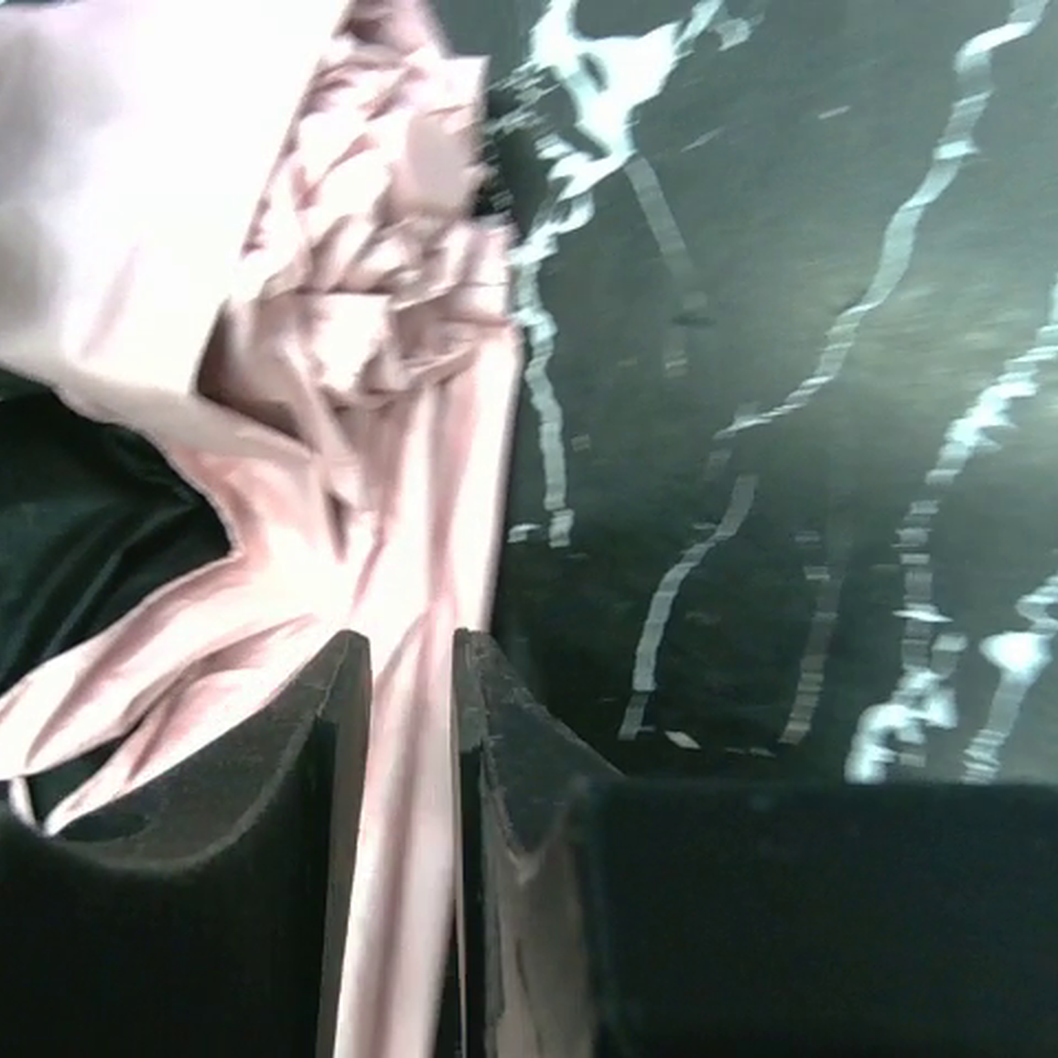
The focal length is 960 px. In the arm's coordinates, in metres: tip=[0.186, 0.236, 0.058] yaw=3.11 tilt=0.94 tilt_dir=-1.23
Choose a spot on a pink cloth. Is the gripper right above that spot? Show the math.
Pink cloth: pixel (60, 137)
Going straight down, the gripper lands at: (515, 622)
Gap right in the image ≈ -0.039 m
Gap up in the image ≈ 0.076 m
Image right, in the arm's axes = (cos(yaw), sin(yaw)) = (cos(3.11), sin(3.11)) = (-1.000, 0.032)
Image up, in the arm's axes = (-sin(yaw), cos(yaw)) = (-0.032, -1.000)
Move = gap right × image right + gap up × image up = -0.039 × (-1.000, 0.032) + 0.076 × (-0.032, -1.000) = (0.037, -0.077) m
New position = tip + move = (0.186, 0.236) + (0.037, -0.077) = (0.223, 0.159) m
Distance to move = √(0.037² + (-0.077)²) = 0.085 m
Lined up (within 0.02 m)? 0.085 ≥ 0.02, so no
